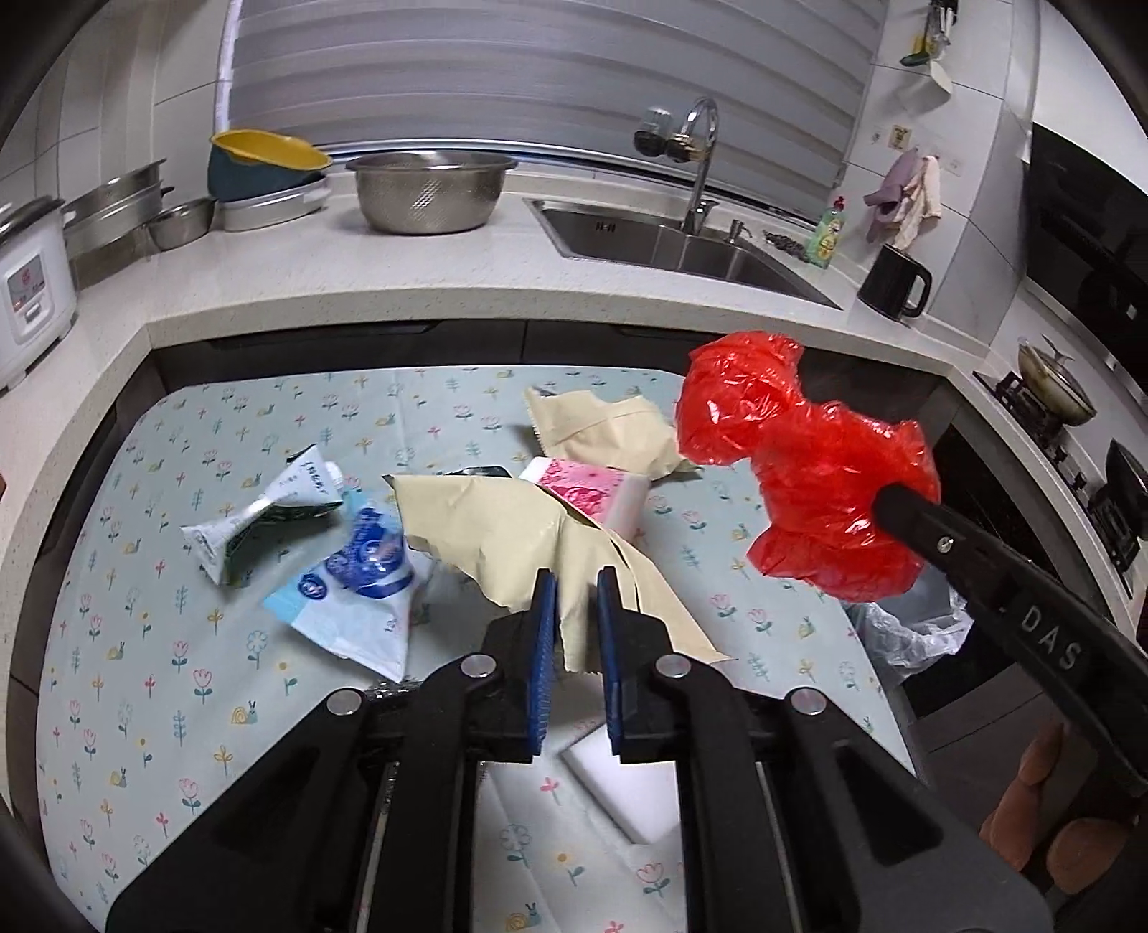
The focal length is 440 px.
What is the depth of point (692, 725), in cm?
6.1
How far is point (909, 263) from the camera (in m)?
0.73
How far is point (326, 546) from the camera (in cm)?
27.1
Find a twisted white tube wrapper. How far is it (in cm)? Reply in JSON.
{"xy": [265, 510], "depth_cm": 21.8}
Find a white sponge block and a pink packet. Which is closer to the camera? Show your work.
White sponge block: at (624, 783), depth ~ 17.5 cm
Pink packet: at (588, 492), depth ~ 28.7 cm
Compare the depths: 17.5 < 28.7
Closer to the camera: white sponge block
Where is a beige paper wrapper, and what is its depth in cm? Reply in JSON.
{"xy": [503, 524], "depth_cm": 14.6}
